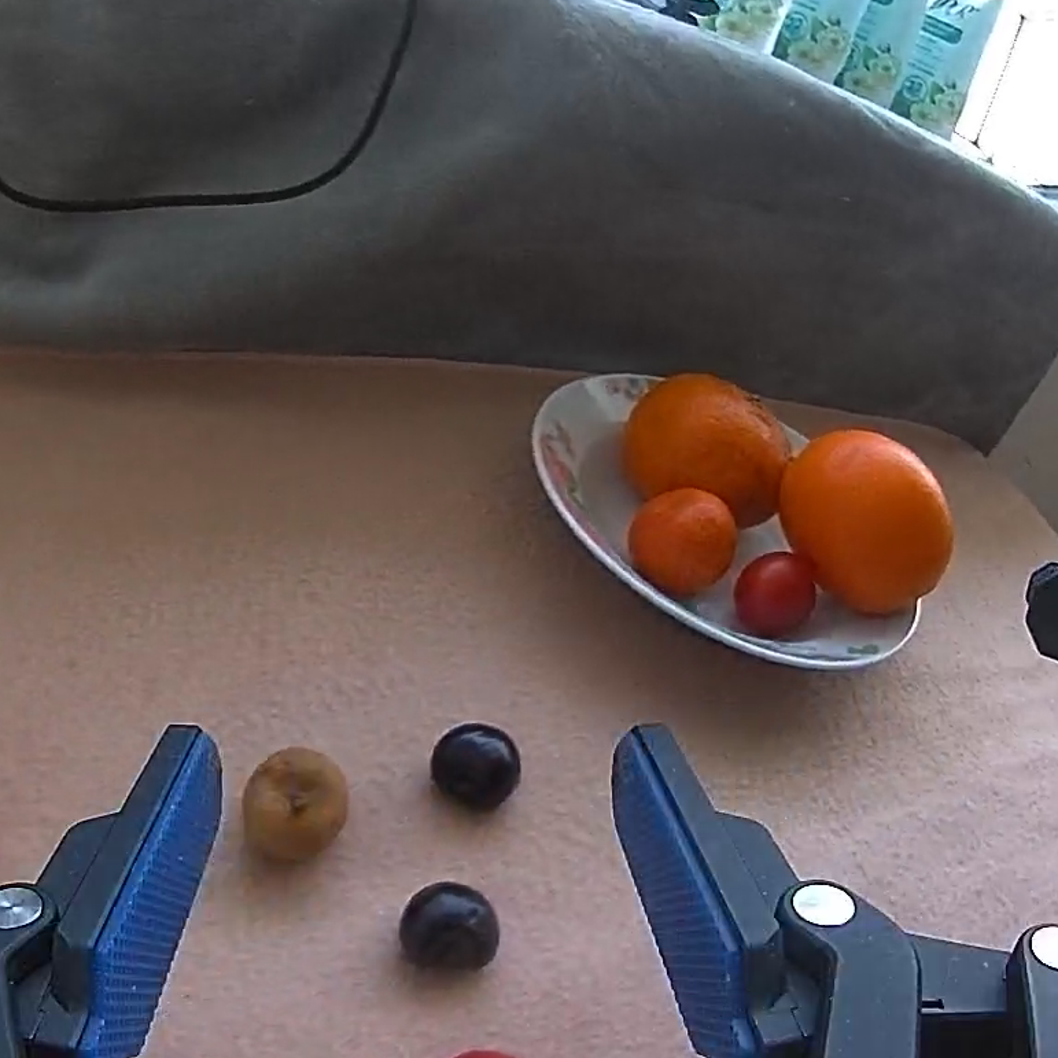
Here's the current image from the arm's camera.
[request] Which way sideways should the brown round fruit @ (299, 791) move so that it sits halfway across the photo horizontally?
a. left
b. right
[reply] b
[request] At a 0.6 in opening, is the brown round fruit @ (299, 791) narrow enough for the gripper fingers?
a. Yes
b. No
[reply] b
